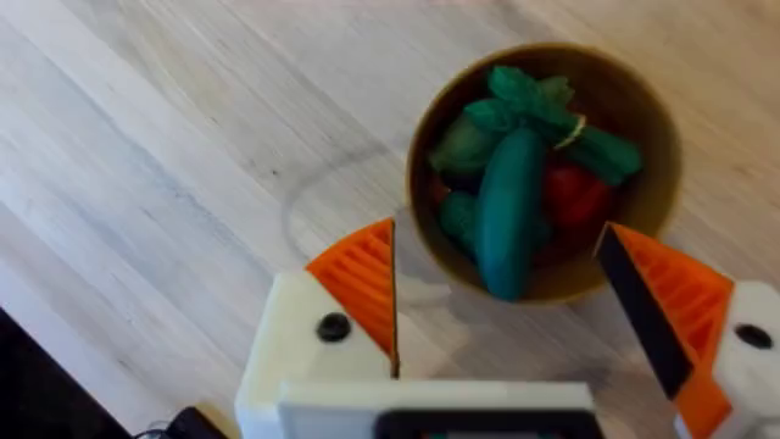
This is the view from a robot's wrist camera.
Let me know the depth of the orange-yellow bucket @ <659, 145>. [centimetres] 23 cm or so.
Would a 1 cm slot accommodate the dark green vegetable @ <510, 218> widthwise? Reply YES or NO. NO.
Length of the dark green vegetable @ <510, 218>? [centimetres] around 9 cm
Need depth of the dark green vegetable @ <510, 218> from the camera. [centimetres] 22 cm from the camera.
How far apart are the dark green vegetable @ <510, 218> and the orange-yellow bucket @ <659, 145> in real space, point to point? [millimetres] Roughly 95 mm.
